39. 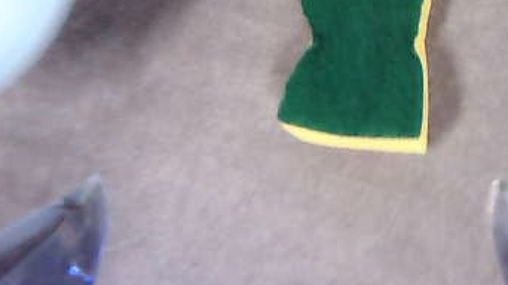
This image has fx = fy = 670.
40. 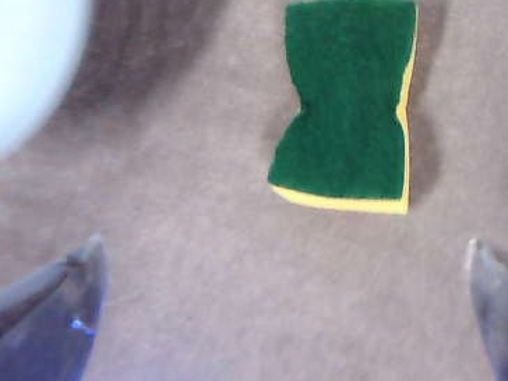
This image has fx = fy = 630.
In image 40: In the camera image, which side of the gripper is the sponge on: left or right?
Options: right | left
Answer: right
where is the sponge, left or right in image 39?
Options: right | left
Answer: right
